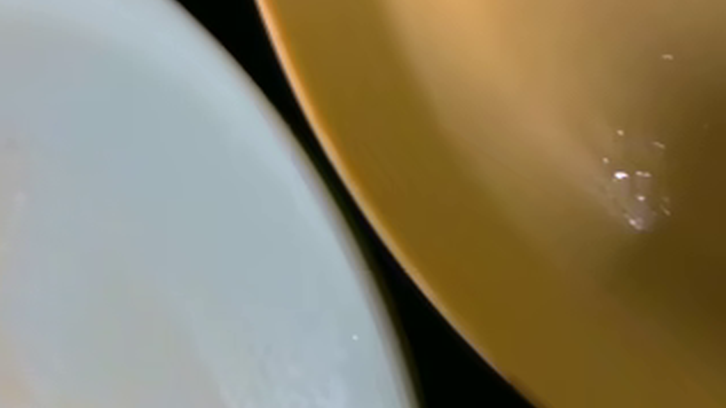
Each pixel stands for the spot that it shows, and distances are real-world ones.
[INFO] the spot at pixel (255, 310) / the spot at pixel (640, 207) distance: 0.054 m
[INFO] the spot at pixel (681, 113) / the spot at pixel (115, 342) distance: 0.088 m
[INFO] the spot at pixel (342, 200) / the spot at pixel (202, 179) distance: 0.021 m
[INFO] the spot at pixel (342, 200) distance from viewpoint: 0.099 m
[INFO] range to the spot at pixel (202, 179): 0.107 m
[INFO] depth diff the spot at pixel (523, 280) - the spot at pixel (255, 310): -0.023 m
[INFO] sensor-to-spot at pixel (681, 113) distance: 0.079 m
